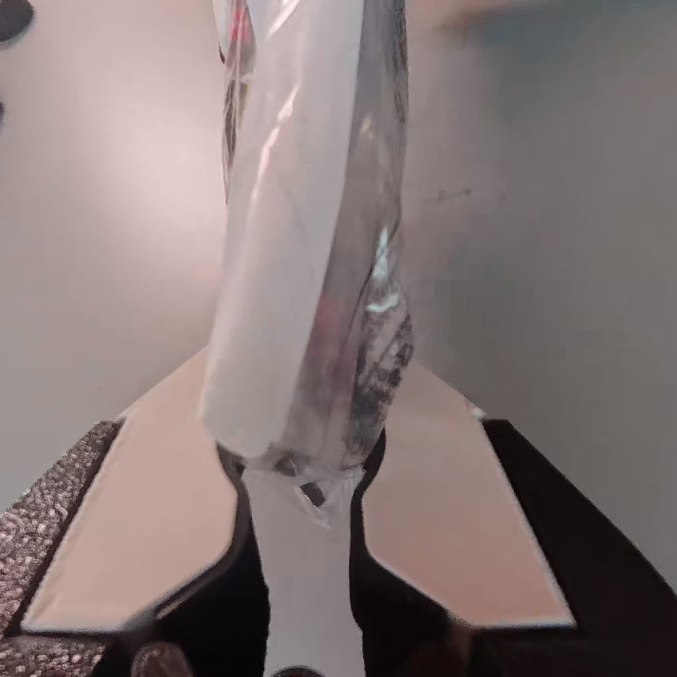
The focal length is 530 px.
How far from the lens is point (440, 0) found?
31.2 cm

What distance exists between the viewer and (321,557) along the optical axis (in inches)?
7.94

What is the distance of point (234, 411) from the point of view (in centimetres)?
6.9

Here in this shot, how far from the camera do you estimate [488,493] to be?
81 millimetres

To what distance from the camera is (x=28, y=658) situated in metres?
0.056

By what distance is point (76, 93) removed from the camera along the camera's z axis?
0.364 m

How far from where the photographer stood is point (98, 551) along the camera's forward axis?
0.068 m

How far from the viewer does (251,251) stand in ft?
0.220

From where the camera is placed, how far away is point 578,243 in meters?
0.231
